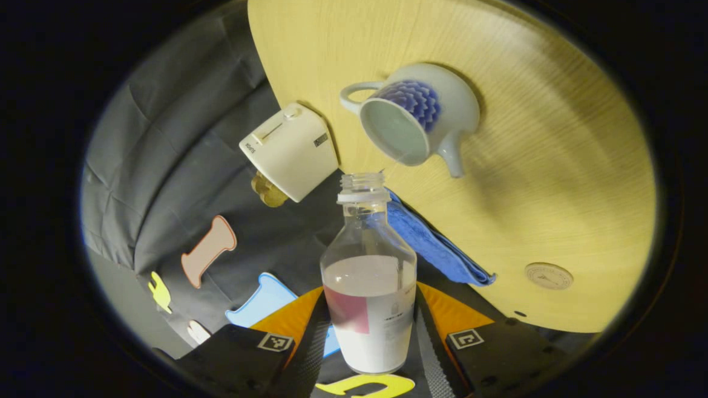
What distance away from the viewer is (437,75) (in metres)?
0.088

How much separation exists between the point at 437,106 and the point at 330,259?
11.7 centimetres

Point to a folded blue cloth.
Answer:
(440, 247)

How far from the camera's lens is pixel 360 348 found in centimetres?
9.3

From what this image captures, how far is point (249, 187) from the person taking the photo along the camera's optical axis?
1.787ft

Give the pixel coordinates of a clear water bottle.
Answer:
[368,268]

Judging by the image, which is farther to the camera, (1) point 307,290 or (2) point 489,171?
(1) point 307,290

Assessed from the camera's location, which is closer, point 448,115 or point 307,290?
point 448,115

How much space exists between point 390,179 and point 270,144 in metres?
0.243

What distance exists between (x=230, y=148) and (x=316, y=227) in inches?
15.10

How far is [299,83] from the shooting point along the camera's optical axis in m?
0.268

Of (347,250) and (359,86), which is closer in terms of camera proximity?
(347,250)

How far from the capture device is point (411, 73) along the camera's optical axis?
0.093 m

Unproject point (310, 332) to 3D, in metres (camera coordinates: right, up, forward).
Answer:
(-0.024, -0.077, 0.075)

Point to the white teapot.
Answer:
(422,117)

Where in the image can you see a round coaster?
[549,276]

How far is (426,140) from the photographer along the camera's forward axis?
97 mm

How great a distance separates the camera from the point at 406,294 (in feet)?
0.315

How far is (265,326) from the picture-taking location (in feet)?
0.241

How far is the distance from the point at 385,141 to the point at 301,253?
1.441ft

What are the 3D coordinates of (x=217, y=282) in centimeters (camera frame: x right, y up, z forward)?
(-45.0, -30.1, 45.6)
